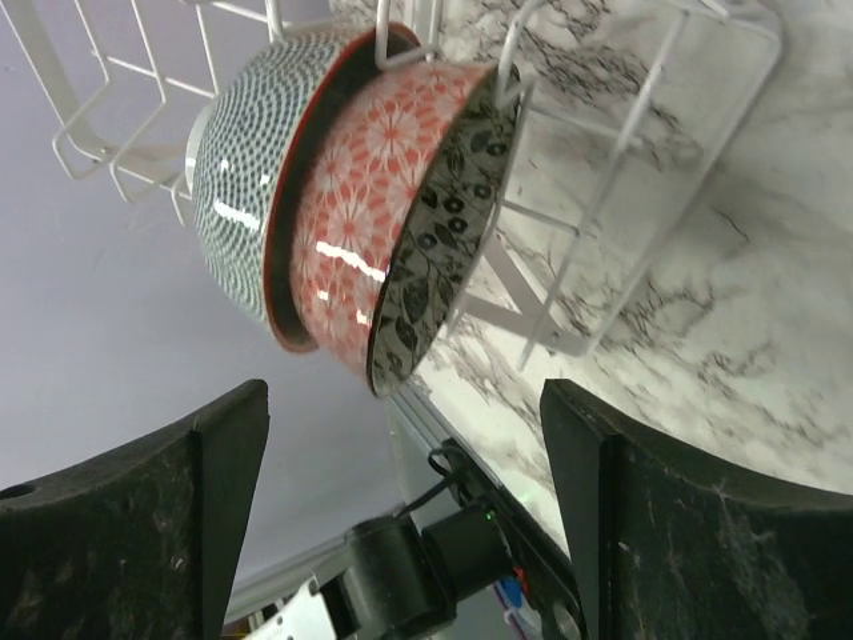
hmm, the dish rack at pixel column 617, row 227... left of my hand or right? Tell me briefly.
Right, as far as I can tell.
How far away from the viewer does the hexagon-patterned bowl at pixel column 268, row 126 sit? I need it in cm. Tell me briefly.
Roughly 13.6 cm.
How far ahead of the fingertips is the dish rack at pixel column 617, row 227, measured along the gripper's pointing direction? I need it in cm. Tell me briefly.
Approx. 8.7 cm.
